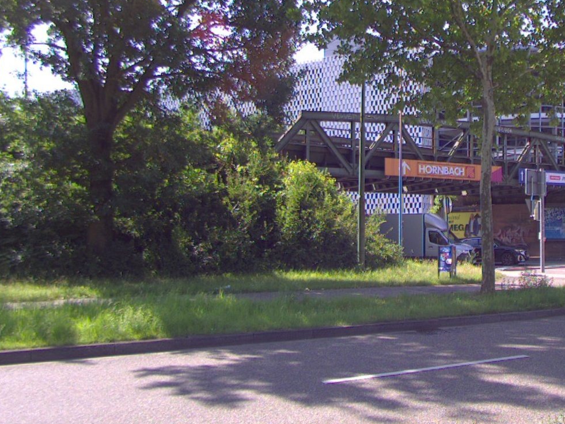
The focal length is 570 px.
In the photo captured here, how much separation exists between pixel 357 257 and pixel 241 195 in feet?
18.2

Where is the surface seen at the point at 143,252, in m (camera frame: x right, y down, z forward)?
(-4.59, 1.34, 20.30)

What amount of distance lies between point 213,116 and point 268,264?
7130 millimetres

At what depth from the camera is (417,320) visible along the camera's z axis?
10.1 metres

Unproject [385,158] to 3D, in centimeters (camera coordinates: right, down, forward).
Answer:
(621, -312, 3371)

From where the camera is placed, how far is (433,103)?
58.7ft

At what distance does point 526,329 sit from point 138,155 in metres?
14.4

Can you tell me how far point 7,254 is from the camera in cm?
2053

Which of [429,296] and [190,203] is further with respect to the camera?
[190,203]

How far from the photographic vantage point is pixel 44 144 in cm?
2019

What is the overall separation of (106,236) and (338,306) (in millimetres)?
10874

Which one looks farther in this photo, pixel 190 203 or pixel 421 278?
pixel 190 203

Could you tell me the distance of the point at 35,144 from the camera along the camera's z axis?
2006 centimetres

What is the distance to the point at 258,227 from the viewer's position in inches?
896

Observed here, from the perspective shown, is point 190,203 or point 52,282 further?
point 190,203

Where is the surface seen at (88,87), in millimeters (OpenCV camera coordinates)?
(-6148, -3892, 19842)

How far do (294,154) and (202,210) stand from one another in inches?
456

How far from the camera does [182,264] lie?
20.7m

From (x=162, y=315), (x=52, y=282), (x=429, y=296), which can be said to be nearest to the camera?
(x=162, y=315)

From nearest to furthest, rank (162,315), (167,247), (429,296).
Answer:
(162,315) < (429,296) < (167,247)

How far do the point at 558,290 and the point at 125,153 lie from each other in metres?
14.5

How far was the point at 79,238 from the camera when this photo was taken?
2029 cm

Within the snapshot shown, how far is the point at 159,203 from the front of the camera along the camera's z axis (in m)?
22.5
